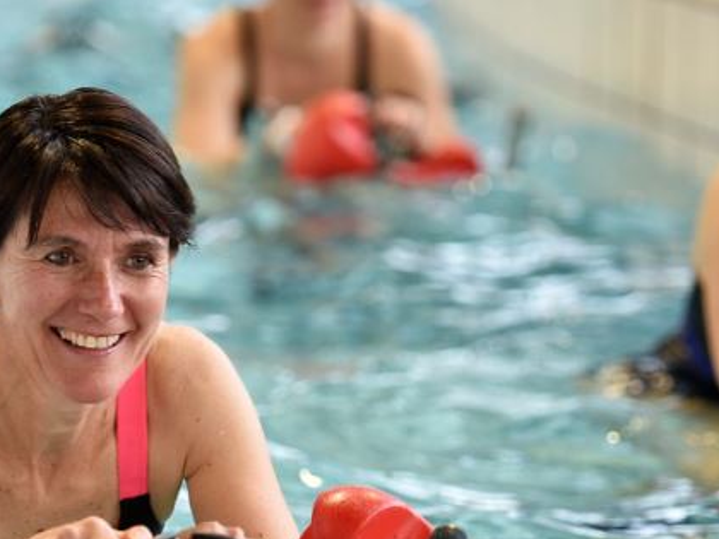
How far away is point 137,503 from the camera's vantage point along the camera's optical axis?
2901 millimetres

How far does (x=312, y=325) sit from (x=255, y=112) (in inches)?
53.7

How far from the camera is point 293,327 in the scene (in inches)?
211

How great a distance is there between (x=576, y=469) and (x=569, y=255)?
1.88m

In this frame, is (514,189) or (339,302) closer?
(339,302)

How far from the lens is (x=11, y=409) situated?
2851 millimetres

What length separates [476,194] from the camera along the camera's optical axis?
650 cm

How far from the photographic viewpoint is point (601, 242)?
20.6 feet

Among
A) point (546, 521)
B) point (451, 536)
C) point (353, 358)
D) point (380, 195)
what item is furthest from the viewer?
point (380, 195)

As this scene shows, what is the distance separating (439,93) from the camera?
6596 mm

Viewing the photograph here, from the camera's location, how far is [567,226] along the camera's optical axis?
641 cm

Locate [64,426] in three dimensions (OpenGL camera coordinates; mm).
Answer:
(-369, -197, -2843)

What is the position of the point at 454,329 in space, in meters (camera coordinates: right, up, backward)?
(0.22, -0.14, -5.37)

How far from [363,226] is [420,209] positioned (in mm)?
232

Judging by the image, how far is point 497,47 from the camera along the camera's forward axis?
28.3 feet

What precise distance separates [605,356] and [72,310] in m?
2.72

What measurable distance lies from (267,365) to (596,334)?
33.4 inches

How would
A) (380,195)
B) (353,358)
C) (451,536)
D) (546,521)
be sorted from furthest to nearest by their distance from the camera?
(380,195) > (353,358) > (546,521) > (451,536)

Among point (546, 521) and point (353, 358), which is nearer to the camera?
point (546, 521)

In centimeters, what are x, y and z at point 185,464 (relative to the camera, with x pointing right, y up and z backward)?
(-22, -25, -288)

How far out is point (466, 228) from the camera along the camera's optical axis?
625cm

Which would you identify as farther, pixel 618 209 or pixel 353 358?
pixel 618 209

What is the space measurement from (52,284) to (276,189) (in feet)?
12.3
